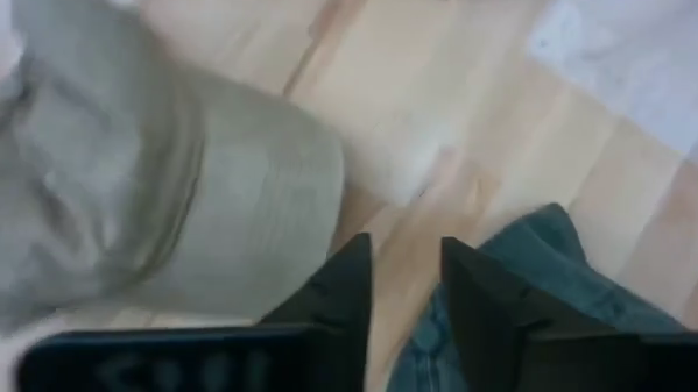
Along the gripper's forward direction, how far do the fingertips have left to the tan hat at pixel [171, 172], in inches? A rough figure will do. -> 3 in
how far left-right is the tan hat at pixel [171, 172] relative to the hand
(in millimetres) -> 104 mm left
